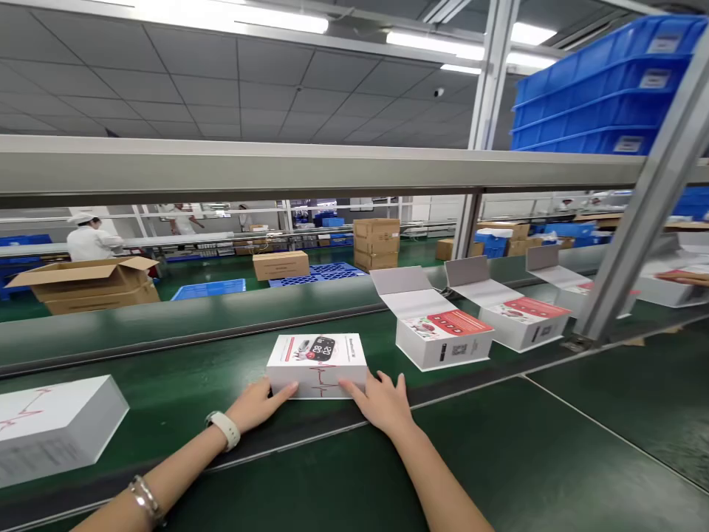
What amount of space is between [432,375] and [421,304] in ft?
0.667

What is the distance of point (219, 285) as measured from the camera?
1.413 meters

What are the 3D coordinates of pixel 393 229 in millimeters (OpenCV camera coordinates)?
(473, -612, 2984)

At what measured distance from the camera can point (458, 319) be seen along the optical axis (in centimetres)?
54.7

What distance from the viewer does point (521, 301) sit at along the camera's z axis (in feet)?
2.185

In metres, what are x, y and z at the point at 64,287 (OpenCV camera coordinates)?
(-2.198, 0.222, 1.431)

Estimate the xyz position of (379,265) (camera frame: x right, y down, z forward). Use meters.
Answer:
(0.308, -0.015, 3.110)

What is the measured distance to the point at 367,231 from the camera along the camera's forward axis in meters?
2.953

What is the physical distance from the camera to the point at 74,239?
72.04 inches

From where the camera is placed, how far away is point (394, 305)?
59.4 cm

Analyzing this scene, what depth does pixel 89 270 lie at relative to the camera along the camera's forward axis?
1.443m

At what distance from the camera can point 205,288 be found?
1.403 m

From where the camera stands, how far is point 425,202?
5.622 m

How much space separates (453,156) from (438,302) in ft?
1.569
